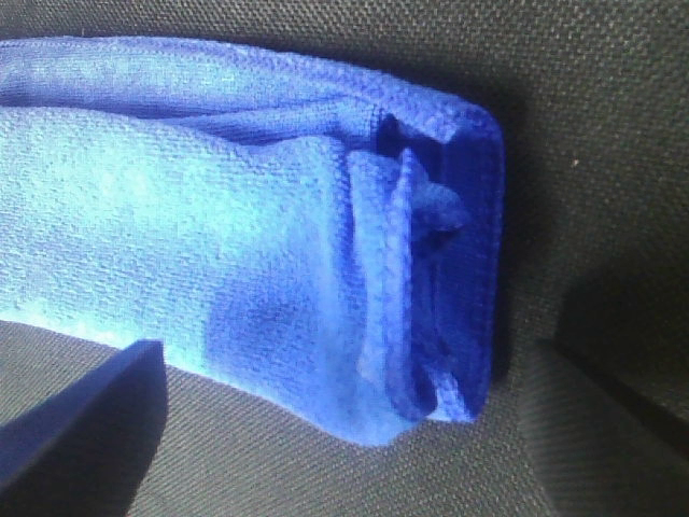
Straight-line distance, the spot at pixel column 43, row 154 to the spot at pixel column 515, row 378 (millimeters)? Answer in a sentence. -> The distance from the spot at pixel column 43, row 154 to the spot at pixel column 515, row 378 is 148 mm.
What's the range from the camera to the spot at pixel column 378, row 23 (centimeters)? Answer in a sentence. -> Looking through the camera, the spot at pixel column 378, row 23 is about 13.9 cm away.
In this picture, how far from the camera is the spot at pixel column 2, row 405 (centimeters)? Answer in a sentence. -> The z-distance from the camera to the spot at pixel column 2, row 405 is 25.2 cm.
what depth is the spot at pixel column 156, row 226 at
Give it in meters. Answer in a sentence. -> The range from the camera to the spot at pixel column 156, row 226 is 0.147 m.
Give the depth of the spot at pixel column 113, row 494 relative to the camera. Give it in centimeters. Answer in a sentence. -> The camera is separated from the spot at pixel column 113, row 494 by 9.5 cm.
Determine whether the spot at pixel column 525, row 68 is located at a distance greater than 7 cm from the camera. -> Yes.
